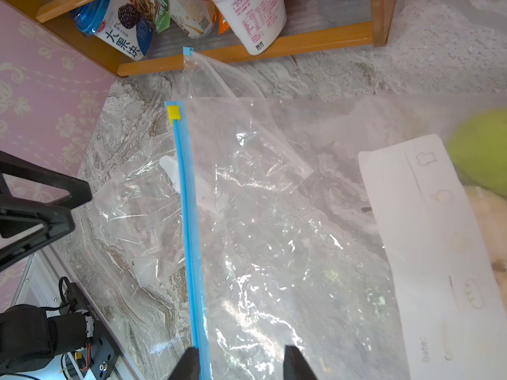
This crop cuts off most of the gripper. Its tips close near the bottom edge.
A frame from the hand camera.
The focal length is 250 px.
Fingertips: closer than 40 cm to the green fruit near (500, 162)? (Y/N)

Y

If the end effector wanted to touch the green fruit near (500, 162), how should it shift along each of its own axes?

right 18.7 cm, up 4.1 cm, forward 11.7 cm

